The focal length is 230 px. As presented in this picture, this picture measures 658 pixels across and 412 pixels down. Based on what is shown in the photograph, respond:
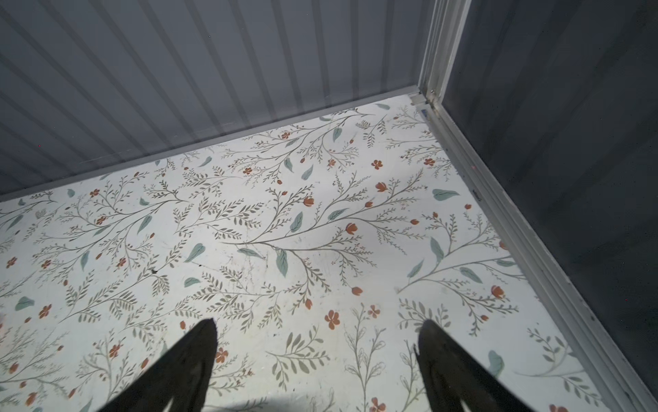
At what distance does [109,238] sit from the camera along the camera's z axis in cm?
36.6

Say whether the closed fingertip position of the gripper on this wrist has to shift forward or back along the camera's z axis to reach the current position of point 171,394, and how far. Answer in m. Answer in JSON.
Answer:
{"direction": "back", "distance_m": 0.028}

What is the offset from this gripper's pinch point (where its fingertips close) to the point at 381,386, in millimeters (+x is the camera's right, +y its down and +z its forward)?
(61, 113, 123)

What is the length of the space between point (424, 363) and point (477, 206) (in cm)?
26.4

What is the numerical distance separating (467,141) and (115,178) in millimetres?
649

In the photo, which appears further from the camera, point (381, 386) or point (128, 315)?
point (128, 315)

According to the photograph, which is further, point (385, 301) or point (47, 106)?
point (47, 106)

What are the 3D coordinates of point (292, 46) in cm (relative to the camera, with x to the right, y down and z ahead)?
(-4.2, -23.6, 37.6)

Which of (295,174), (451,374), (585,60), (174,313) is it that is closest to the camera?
(451,374)

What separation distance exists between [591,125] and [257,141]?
0.425 m

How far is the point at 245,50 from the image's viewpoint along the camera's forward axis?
37.1 centimetres

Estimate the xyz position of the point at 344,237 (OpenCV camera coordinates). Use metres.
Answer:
(0.034, 0.045, 0.299)

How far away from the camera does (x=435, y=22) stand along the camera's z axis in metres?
0.373

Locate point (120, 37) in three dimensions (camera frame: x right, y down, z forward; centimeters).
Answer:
(-28.6, -22.1, 33.3)

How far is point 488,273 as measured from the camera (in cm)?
25.0

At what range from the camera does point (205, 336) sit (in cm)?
8.6

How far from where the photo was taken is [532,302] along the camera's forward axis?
0.230 meters

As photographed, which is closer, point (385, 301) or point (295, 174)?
point (385, 301)

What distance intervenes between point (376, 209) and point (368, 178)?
50 mm

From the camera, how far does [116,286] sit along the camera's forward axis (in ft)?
1.049

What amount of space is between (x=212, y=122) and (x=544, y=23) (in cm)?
49.6

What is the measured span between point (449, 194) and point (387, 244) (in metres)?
0.107

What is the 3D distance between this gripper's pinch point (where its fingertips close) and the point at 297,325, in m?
0.181

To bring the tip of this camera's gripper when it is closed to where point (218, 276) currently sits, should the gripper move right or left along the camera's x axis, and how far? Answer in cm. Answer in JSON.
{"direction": "left", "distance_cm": 12.8}

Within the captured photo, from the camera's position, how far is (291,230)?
318 mm

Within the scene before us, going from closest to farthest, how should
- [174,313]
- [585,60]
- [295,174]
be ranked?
[585,60] → [174,313] → [295,174]

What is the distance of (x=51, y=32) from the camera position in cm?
31.7
